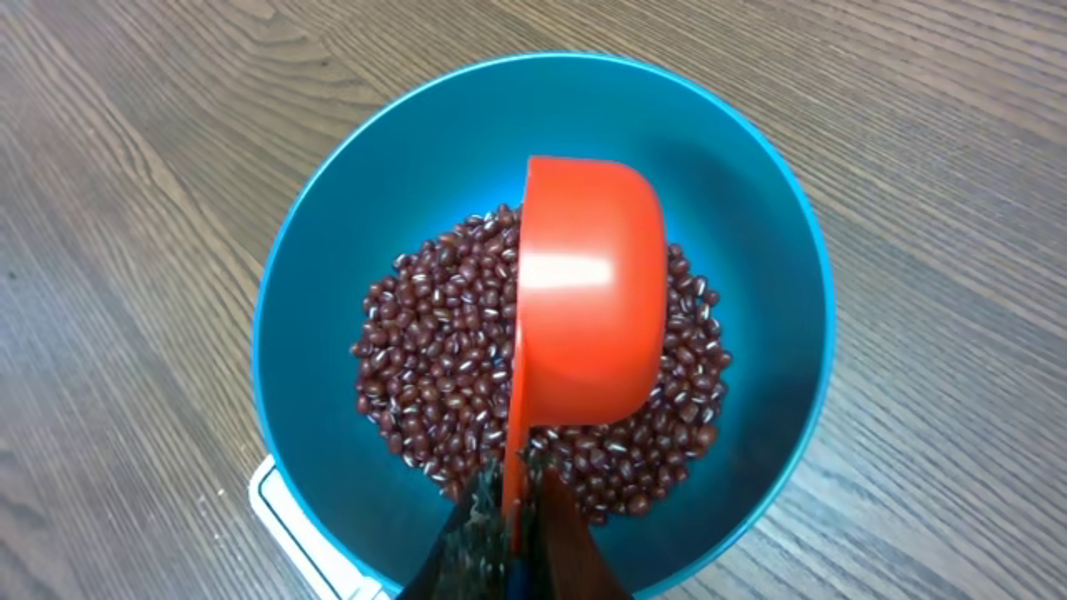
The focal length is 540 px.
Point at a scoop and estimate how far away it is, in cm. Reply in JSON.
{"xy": [591, 317], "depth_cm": 10.1}
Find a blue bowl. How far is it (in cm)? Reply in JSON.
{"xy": [427, 165], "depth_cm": 20.5}
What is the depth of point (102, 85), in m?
0.377
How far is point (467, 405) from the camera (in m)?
0.193
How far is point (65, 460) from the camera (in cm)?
28.4
